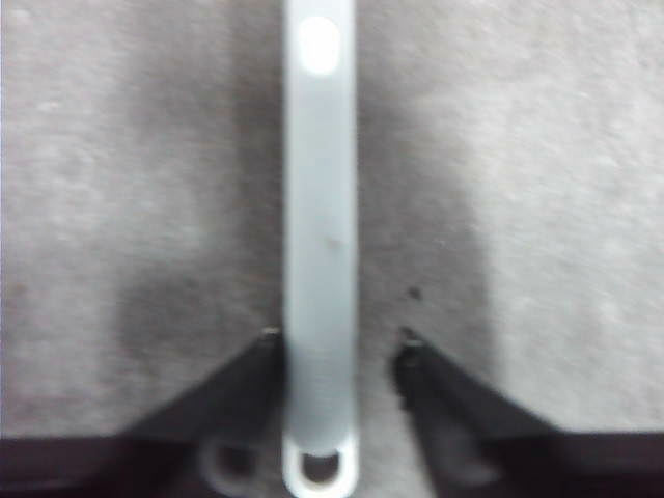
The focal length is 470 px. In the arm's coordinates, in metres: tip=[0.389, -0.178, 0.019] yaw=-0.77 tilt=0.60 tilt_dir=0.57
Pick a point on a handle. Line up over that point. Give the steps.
Handle: pixel (321, 240)
Spot straight below the gripper: (339, 344)
Offset right in the picture ≈ -0.007 m
Offset up in the picture ≈ 0.027 m
Picture right, in the arm's axes = (cos(yaw), sin(yaw)) = (cos(-0.77), sin(-0.77)) = (0.718, -0.696)
Picture up, in the arm's axes = (-sin(yaw), cos(yaw)) = (0.696, 0.718)
Move = offset right × picture right + offset up × picture up = -0.007 × (0.718, -0.696) + 0.027 × (0.696, 0.718) = (0.014, 0.024) m
Goal = tip + move = (0.389, -0.178) + (0.014, 0.024) = (0.403, -0.154) m
Length of the move = √(0.014² + 0.024²) = 0.028 m
Lined up before the move (within 0.02 m)? 0.028 ≥ 0.02, so no
